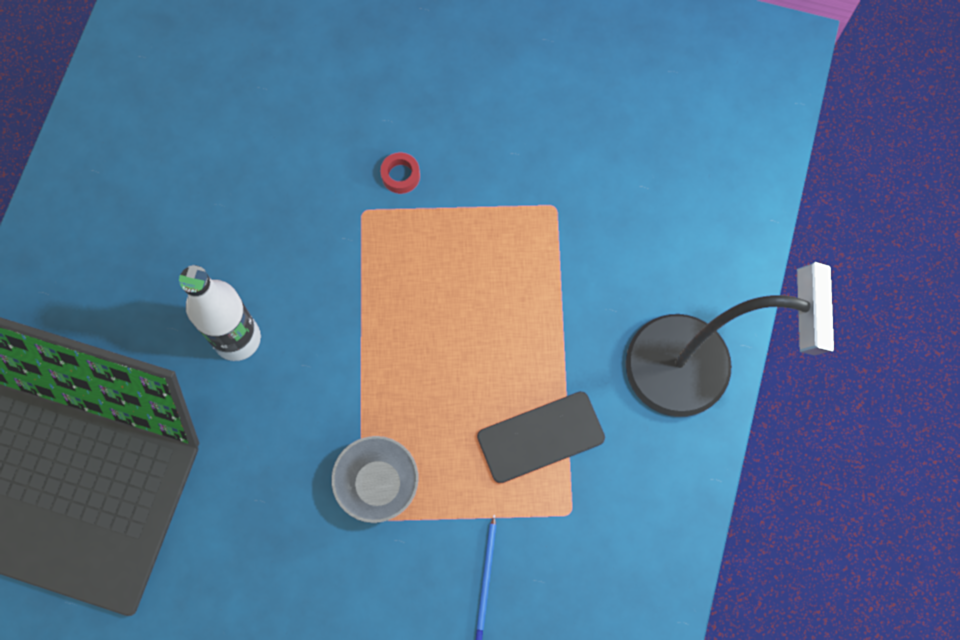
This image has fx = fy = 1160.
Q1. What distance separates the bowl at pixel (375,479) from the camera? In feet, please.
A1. 4.6 feet

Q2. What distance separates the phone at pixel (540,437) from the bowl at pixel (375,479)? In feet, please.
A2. 0.7 feet

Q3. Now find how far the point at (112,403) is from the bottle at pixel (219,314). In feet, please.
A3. 0.6 feet

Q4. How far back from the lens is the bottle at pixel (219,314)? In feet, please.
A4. 4.3 feet

